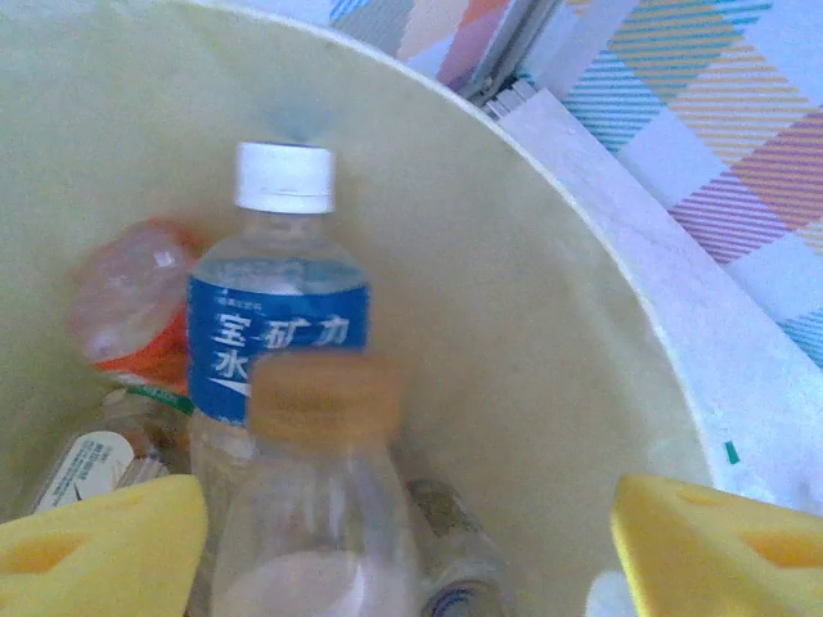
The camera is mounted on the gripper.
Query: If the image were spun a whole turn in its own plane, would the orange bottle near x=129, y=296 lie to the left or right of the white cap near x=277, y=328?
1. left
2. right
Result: 1.
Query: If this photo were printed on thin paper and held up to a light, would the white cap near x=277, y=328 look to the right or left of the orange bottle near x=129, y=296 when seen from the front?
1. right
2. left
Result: 1.
